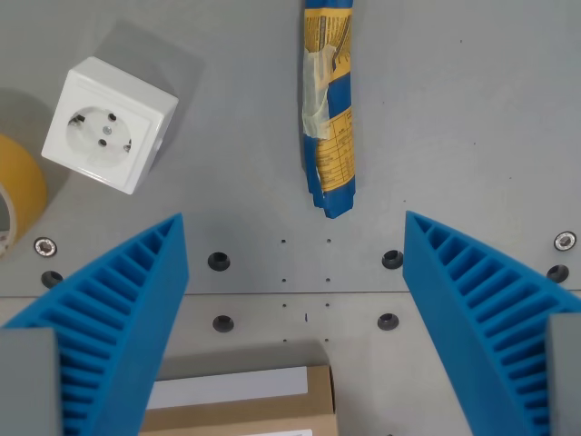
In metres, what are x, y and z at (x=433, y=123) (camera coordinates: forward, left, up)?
(0.394, -0.100, 0.071)

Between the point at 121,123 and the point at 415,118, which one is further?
the point at 415,118

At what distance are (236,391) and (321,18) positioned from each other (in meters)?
0.300

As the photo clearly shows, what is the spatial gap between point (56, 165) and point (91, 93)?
95mm

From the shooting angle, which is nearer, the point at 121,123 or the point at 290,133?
the point at 121,123

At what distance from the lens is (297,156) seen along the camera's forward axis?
0.403 meters

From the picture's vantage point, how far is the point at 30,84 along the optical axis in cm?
38.0

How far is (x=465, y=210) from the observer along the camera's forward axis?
1.389ft

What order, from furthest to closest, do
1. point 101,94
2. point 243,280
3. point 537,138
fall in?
point 243,280
point 537,138
point 101,94

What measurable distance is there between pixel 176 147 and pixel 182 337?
16.9cm

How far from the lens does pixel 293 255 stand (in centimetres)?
43.8

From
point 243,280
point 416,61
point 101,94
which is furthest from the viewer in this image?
point 243,280

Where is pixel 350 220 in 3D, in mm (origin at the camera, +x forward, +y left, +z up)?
(426, -45, 3)

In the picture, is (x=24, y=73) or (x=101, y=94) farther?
(x=24, y=73)

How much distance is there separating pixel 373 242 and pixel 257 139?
0.123 meters

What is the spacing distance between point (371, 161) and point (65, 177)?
227 millimetres

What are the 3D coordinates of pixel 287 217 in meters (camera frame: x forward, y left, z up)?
(0.424, 0.005, 0.005)

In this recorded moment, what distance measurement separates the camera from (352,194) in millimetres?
392

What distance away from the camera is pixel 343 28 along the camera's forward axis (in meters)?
0.335

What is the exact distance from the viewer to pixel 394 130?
15.56 inches

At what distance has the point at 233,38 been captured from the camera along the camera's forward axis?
1.206ft

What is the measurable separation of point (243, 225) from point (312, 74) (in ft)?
0.445

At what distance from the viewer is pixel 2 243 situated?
0.372 m
